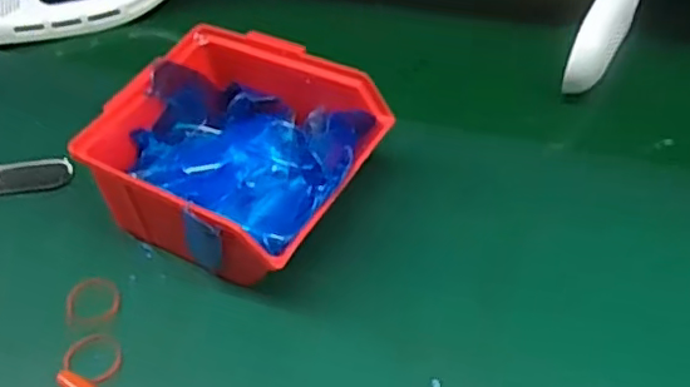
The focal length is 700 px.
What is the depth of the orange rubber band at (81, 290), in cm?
38.9
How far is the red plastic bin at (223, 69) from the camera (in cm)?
39.7
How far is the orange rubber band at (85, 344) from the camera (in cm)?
36.4
